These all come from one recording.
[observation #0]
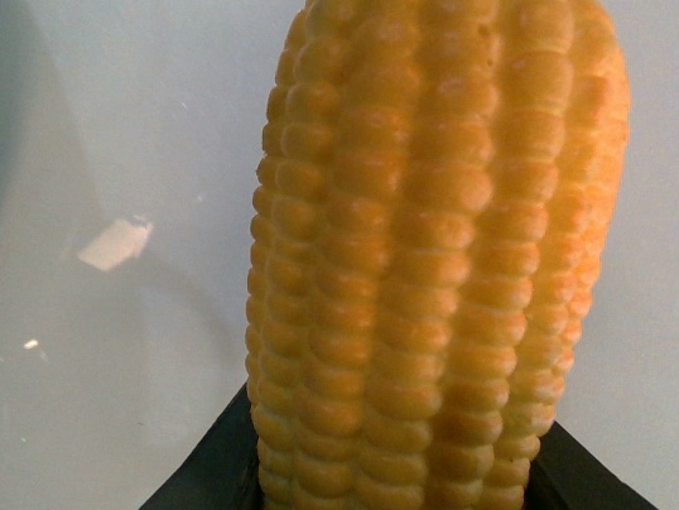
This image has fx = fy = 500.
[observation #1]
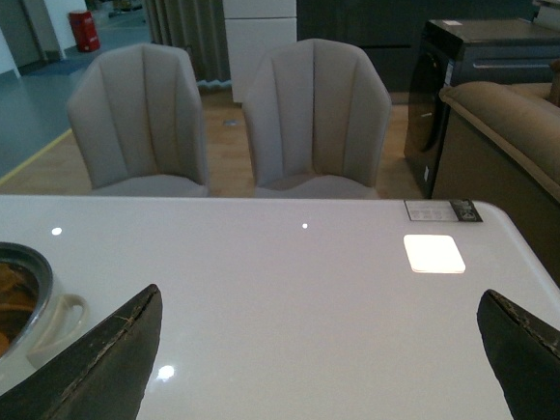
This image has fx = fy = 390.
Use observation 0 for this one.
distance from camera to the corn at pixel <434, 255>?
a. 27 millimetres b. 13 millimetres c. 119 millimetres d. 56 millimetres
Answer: d. 56 millimetres
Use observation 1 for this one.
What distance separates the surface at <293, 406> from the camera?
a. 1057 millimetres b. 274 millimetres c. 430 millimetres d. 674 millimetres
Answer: c. 430 millimetres
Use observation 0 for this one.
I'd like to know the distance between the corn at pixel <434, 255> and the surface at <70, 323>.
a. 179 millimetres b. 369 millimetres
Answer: a. 179 millimetres
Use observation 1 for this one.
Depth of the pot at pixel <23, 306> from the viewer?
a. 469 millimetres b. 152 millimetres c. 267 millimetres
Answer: a. 469 millimetres
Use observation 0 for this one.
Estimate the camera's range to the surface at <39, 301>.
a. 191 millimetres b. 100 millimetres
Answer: a. 191 millimetres
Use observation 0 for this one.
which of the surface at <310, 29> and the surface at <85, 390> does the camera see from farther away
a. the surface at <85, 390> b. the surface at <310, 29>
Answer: a. the surface at <85, 390>
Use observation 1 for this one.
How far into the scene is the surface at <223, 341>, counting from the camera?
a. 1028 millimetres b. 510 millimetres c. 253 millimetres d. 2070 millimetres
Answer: b. 510 millimetres
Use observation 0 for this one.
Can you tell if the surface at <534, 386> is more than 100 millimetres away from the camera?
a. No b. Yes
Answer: a. No
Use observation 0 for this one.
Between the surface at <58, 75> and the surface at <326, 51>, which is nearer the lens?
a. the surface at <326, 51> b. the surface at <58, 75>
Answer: a. the surface at <326, 51>
